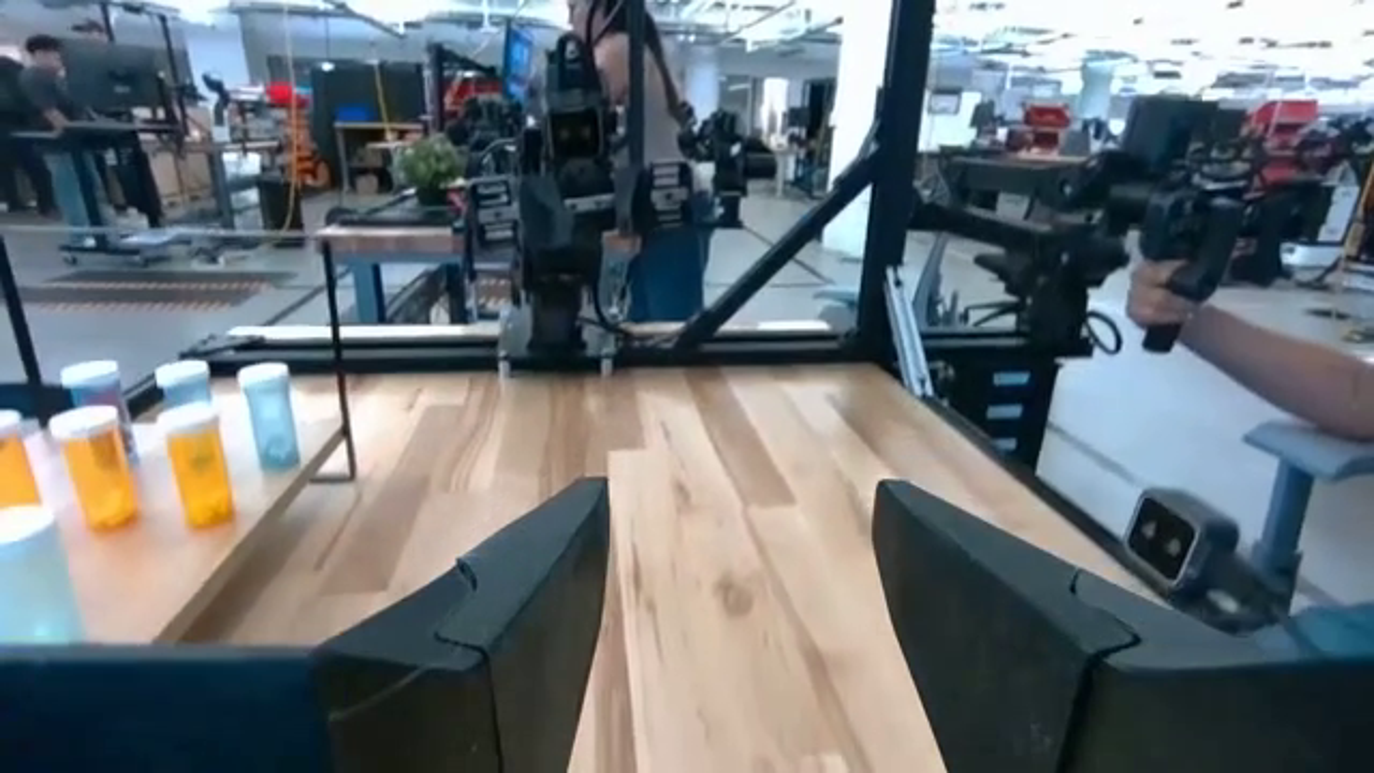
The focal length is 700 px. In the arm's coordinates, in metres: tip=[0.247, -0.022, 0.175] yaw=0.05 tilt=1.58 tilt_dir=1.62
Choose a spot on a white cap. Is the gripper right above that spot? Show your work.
White cap: at (93, 419)
Spot straight below the gripper: below the picture
Error right in the picture ≈ -0.309 m
Error up in the picture ≈ 0.224 m
Picture right, in the arm's axes = (cos(yaw), sin(yaw)) = (cos(0.05), sin(0.05)) = (0.999, 0.050)
Picture up, in the arm's axes = (-sin(yaw), cos(yaw)) = (-0.050, 0.999)
Move = error right × picture right + error up × picture up = -0.309 × (0.999, 0.050) + 0.224 × (-0.050, 0.999) = (-0.320, 0.208) m
Target = tip + move = (0.247, -0.022) + (-0.320, 0.208) = (-0.073, 0.186) m
Length of the move = √((-0.320)² + 0.208²) = 0.382 m
Lined up (within 0.02 m)? 0.382 ≥ 0.02, so no
